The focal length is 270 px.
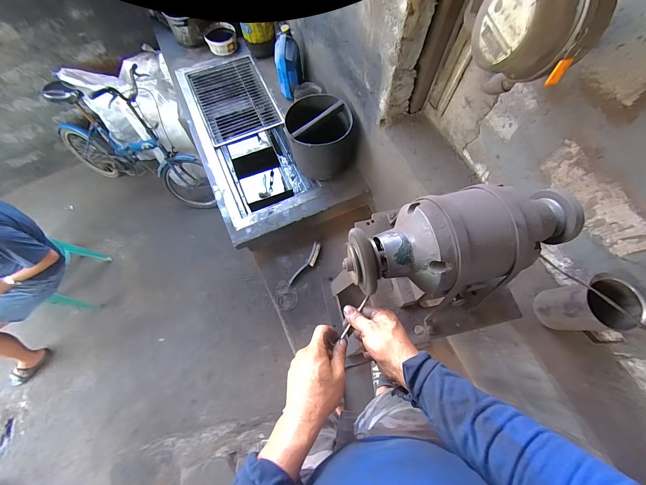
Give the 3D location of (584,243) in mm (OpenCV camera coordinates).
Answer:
(695, 2, 726)

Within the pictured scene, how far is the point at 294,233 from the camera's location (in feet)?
4.536

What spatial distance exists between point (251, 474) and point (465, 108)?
41.55 inches

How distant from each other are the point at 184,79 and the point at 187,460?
232.5cm

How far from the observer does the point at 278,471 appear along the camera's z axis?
0.307 meters

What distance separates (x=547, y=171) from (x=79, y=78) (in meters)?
2.897

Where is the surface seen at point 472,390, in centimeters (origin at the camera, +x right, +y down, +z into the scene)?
(18.3, 18.0, 33.3)

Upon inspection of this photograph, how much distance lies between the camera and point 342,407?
1163 millimetres

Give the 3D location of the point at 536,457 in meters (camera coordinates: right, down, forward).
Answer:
(0.212, 0.214, 0.271)

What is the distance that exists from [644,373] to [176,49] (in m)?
2.652

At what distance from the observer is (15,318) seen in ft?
5.558

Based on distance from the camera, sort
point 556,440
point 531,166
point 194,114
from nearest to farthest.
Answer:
point 556,440 → point 531,166 → point 194,114

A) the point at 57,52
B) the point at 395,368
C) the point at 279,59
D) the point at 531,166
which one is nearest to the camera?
the point at 395,368

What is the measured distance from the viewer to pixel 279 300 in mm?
1345

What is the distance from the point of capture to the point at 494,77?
594mm

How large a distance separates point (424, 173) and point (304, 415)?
0.892 m

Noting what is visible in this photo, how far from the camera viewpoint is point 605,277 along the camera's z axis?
2.071 feet

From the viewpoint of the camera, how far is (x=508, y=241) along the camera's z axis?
1.334 ft

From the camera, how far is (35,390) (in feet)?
6.243

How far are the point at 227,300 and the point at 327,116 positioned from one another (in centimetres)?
154.4

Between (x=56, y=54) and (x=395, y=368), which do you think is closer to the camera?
(x=395, y=368)

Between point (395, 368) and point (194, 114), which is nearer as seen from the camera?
point (395, 368)

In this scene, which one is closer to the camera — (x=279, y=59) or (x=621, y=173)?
(x=621, y=173)
